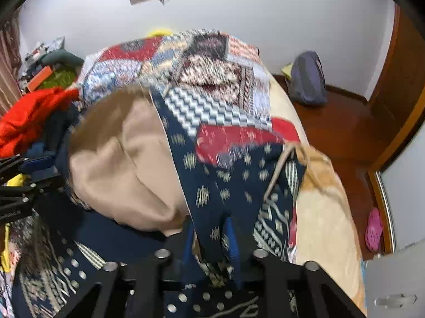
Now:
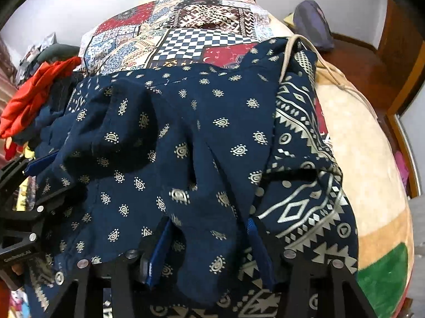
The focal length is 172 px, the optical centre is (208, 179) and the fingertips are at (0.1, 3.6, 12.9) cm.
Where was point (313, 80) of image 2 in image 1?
[296, 196]
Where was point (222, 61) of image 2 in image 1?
[215, 148]
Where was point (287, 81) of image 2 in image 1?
[272, 201]
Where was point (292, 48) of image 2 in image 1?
[285, 161]
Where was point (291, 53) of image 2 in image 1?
[282, 167]
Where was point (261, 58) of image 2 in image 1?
[252, 169]
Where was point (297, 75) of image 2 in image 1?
[283, 194]
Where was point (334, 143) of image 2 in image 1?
[299, 254]
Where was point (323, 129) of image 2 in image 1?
[293, 241]
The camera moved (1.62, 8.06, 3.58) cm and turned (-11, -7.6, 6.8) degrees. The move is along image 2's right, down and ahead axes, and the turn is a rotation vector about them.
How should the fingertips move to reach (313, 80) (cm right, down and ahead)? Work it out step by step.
Same point in image 1: (296, 196)
Lens distortion: too large to triangulate
Depth by eye ≈ 13.8 cm
Right of the camera ≈ 11.5 cm
Down from the camera ≈ -10.9 cm
Offset = (right, down, depth) - fingertips = (11.5, -10.9, 13.8) - (0.1, 3.6, 12.9) = (11.4, -14.5, 0.9) cm
Between the fingers? no
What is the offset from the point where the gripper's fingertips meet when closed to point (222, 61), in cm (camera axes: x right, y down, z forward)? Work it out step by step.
Same point in image 1: (215, 148)
Lens distortion: too large to triangulate
Depth by eye ≈ 22.1 cm
Right of the camera ≈ 2.2 cm
Down from the camera ≈ -18.5 cm
Offset = (right, down, depth) - fingertips = (2.2, -18.5, 22.1) - (0.1, 3.6, 12.9) = (2.1, -22.1, 9.2) cm
Between the fingers? no
